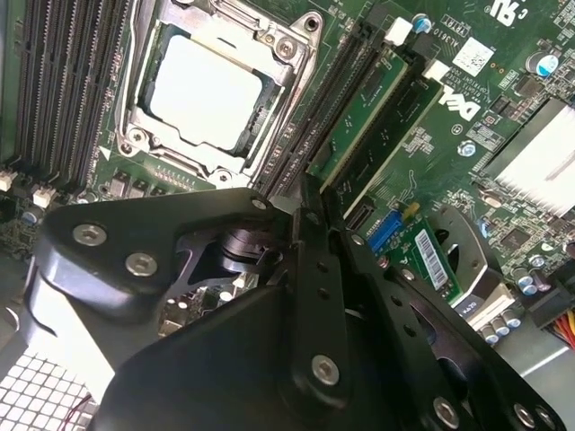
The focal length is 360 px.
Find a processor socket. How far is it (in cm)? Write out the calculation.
Position in the image: (210, 84)
Endpoints: (142, 58), (293, 108)
Size in pixels = √((293 − 142)² + (108 − 58)²) = 159 px
True size ≈ 6.9 cm
Depth = focal length × true size ÷ size in pixels = 360 × 6.9 ÷ 159 = 15.6 cm
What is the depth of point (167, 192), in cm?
19.7
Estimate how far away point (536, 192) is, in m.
0.168
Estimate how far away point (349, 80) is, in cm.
15.6
